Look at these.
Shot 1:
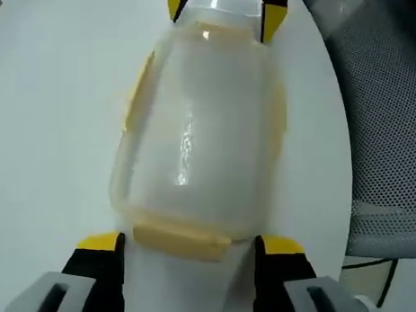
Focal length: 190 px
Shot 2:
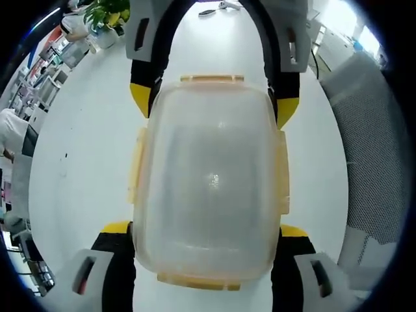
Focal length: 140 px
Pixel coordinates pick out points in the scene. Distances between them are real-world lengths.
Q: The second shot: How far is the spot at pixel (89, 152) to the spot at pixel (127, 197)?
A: My estimate is 13.5 centimetres.
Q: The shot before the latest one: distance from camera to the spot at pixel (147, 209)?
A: 12.5 centimetres from the camera.
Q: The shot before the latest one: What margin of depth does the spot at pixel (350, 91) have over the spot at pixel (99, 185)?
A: I'd say 5.8 centimetres.
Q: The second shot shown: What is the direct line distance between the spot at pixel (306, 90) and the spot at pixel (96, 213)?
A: Close to 44.3 centimetres.
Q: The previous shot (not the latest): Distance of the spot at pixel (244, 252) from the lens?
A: Looks like 12.3 centimetres.
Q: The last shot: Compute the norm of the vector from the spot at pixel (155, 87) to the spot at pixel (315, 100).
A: I get 27.0 centimetres.
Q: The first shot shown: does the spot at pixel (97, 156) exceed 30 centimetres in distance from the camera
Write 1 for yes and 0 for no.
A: 0
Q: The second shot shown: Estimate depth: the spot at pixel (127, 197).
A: Its depth is about 16.7 centimetres.
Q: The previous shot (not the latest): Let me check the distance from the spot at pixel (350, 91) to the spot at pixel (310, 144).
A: My estimate is 12.3 centimetres.
